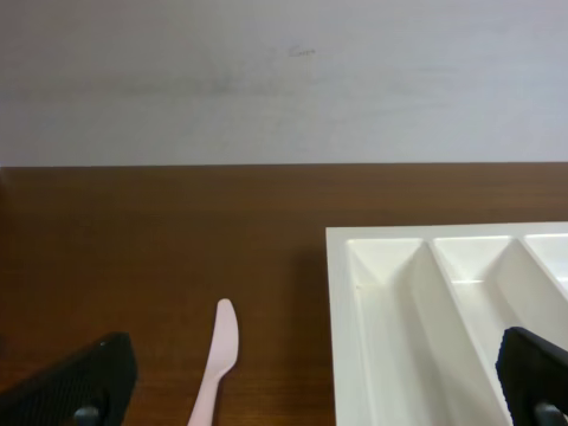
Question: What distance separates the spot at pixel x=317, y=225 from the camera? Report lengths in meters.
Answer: Approximately 0.456 m

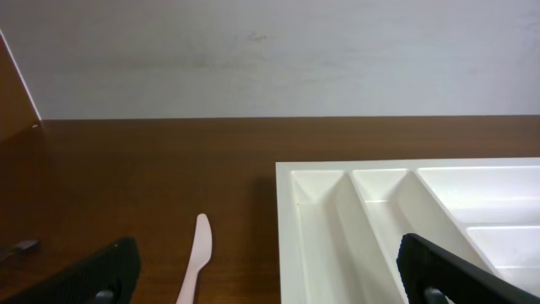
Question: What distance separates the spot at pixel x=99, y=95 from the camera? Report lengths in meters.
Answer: Approximately 0.595 m

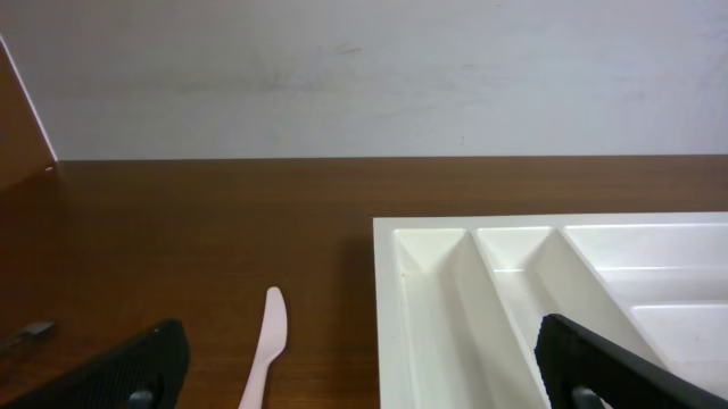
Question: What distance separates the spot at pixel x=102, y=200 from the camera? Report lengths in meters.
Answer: Approximately 0.504 m

